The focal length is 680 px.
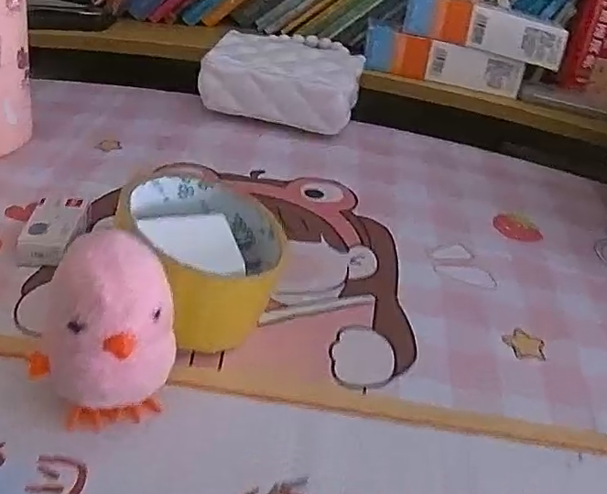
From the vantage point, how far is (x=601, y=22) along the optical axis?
0.60 metres

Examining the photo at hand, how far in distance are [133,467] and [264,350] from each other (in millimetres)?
93

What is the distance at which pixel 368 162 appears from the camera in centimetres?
52.5

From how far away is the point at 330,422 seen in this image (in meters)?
0.29

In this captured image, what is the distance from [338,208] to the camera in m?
0.46

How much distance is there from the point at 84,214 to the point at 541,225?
31.7 cm

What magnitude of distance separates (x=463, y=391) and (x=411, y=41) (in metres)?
0.38

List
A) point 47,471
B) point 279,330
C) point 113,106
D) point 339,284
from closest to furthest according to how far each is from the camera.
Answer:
point 47,471 < point 279,330 < point 339,284 < point 113,106

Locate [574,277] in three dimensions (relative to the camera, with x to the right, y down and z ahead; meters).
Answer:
(0.179, 0.015, 0.429)

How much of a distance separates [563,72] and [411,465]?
49.3cm

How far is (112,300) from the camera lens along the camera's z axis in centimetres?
22.6

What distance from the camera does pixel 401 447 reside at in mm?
282

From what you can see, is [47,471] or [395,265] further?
[395,265]

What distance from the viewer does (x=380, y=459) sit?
274 millimetres

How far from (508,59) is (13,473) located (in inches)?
20.78

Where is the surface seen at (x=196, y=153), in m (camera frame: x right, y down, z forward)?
(-0.078, -0.070, 0.500)

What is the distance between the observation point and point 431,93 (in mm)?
598

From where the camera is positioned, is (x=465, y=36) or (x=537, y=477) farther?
(x=465, y=36)

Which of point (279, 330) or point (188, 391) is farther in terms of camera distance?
point (279, 330)

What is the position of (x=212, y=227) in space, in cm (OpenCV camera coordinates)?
(-4.4, -1.0, 33.3)

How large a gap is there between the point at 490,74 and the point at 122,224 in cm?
41.2

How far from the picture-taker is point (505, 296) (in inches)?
15.55

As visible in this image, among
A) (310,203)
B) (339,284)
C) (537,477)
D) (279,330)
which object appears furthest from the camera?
(310,203)
